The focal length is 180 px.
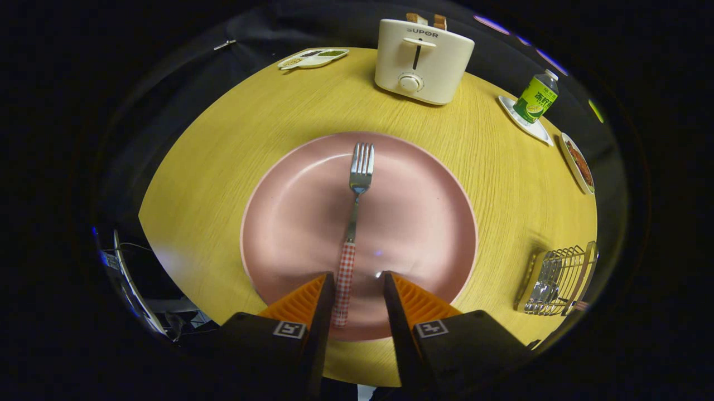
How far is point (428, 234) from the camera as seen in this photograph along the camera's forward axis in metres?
0.155

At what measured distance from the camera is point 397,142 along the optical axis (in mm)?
165

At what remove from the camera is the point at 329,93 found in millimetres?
233

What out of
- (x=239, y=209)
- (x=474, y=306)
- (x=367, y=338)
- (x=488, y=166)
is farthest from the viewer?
(x=488, y=166)

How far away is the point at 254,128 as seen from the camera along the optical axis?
206mm

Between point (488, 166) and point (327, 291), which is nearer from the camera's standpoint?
point (327, 291)

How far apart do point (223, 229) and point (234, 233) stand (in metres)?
0.018

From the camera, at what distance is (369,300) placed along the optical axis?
0.441 ft

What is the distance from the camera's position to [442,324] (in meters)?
0.062

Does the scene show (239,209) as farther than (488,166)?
No

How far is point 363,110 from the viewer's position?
216mm

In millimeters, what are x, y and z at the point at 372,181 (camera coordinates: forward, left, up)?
(171, -10, 29)

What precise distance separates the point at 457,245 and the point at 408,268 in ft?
0.169

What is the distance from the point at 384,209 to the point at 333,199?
4.7cm

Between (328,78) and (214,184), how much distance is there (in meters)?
0.286

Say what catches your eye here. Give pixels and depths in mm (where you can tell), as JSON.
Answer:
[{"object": "wire cutlery holder", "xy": [558, 279]}, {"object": "worktop", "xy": [223, 144], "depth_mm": 197}, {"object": "fork", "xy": [354, 223], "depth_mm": 155}, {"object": "pink plate", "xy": [290, 223], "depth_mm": 155}]

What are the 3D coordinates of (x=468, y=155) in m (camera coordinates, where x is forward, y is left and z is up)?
(0.193, -0.134, 0.076)

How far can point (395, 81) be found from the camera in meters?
0.195
